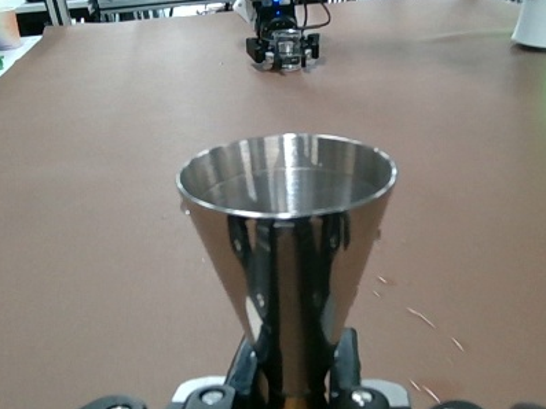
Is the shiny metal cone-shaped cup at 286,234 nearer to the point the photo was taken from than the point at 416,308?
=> Yes
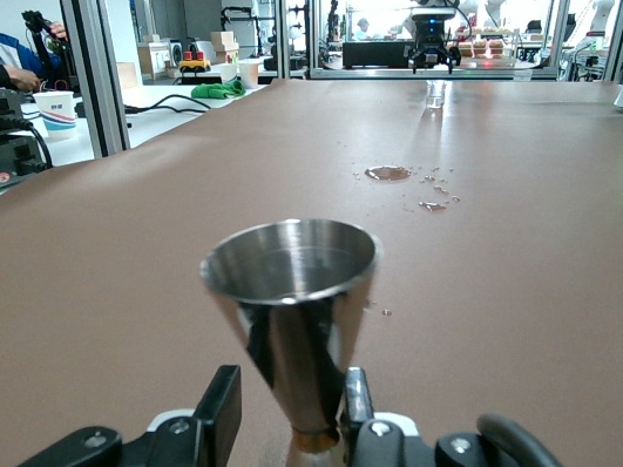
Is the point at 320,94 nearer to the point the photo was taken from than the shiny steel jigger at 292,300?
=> No
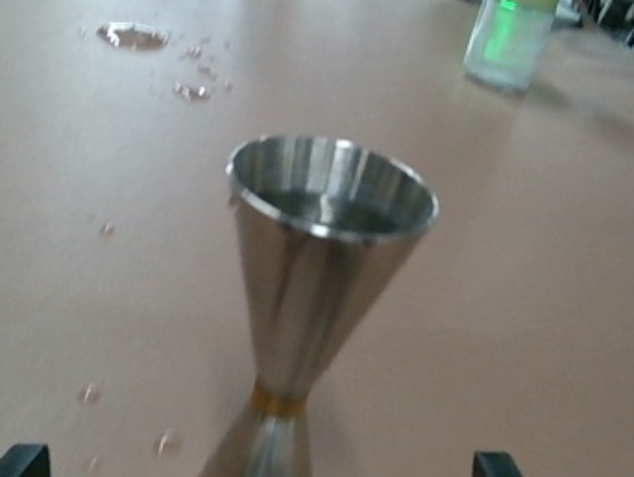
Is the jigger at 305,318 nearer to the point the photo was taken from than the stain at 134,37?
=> Yes
